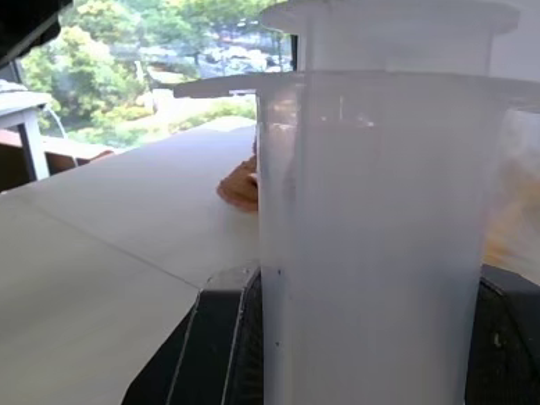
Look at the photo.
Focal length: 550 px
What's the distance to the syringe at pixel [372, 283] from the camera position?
About 7.8 centimeters
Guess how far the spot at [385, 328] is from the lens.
About 7.9 centimeters
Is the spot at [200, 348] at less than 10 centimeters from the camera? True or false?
True
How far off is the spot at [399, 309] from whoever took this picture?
About 7.8 centimeters
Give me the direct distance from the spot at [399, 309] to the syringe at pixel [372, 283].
About 0.5 centimeters
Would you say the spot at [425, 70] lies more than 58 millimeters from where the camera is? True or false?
True
